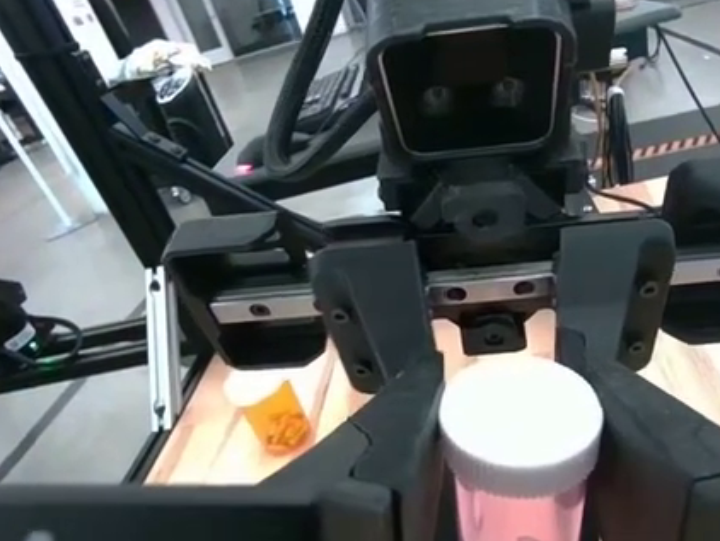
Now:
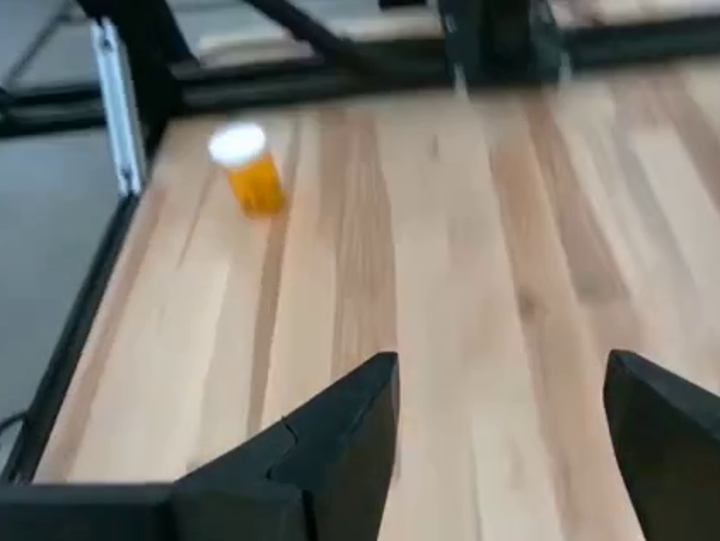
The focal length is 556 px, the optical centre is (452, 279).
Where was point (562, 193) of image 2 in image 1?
hidden
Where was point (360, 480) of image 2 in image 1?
on the gripper
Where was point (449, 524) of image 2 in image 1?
out of view
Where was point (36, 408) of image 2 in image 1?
out of view
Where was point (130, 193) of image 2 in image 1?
[161, 428]
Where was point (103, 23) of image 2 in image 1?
[156, 270]
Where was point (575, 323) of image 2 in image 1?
out of view
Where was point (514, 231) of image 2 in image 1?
hidden
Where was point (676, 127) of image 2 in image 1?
out of view
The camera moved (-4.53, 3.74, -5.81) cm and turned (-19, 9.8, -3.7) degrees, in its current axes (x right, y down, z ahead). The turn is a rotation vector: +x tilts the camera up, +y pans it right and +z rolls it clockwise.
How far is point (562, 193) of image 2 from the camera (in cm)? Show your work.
Same point in image 1: hidden, so can't triangulate
Depth ≈ 47.1 cm
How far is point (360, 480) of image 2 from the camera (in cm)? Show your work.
Same point in image 1: it moves with the camera, so can't triangulate
Depth ≈ 7.9 cm
